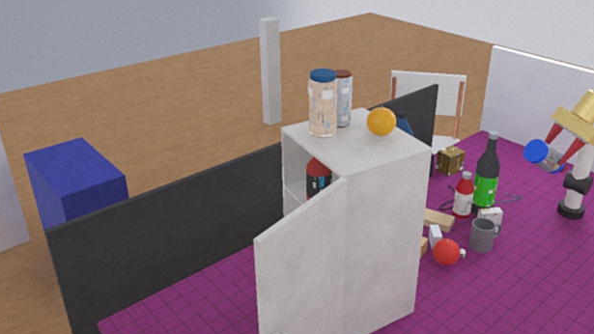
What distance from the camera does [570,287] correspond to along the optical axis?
1526 mm

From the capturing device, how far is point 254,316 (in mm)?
1465

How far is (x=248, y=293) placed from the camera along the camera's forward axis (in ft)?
5.047

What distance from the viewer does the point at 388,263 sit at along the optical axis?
1.317 metres

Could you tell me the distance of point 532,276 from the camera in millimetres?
1568

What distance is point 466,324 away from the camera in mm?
1415

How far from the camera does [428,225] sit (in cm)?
178.9

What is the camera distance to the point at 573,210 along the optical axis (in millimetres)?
1794

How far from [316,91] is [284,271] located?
41.5 cm

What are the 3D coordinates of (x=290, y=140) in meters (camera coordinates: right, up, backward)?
(-0.016, 0.066, -1.347)

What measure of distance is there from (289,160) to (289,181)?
2.44 inches

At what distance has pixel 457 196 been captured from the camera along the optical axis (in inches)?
70.96

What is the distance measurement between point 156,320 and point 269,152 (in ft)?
2.500

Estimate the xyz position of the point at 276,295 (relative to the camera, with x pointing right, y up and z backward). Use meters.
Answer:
(-0.037, -0.240, -1.032)

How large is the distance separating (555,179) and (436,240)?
702 mm

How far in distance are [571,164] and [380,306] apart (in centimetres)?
123.4

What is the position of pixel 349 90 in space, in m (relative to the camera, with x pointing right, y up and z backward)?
(0.124, 0.182, -1.277)
